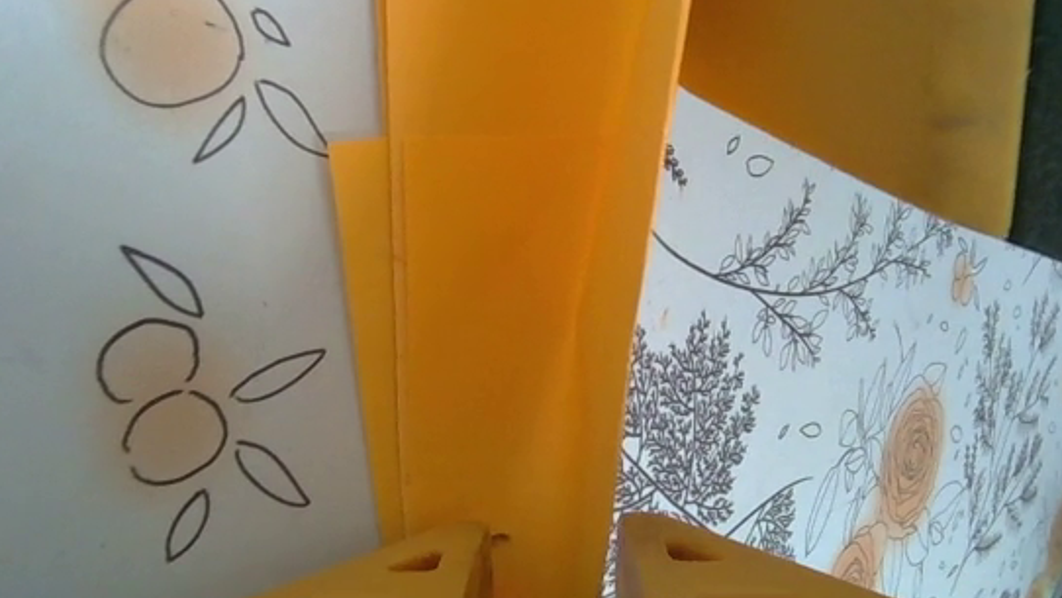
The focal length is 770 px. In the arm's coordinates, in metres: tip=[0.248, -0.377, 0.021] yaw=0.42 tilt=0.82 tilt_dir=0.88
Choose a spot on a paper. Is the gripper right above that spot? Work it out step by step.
Paper: at (528, 189)
Spot straight below the gripper: (554, 554)
Gap right in the image ≈ -0.004 m
Gap up in the image ≈ 0.045 m
Image right, in the arm's axes = (cos(yaw), sin(yaw)) = (cos(0.42), sin(0.42)) = (0.913, 0.408)
Image up, in the arm's axes = (-sin(yaw), cos(yaw)) = (-0.408, 0.913)
Move = gap right × image right + gap up × image up = -0.004 × (0.913, 0.408) + 0.045 × (-0.408, 0.913) = (-0.022, 0.039) m
Goal = tip + move = (0.248, -0.377) + (-0.022, 0.039) = (0.226, -0.338) m
Distance to move = √((-0.022)² + 0.039²) = 0.045 m
Lined up (within 0.02 m)? 0.045 ≥ 0.02, so no
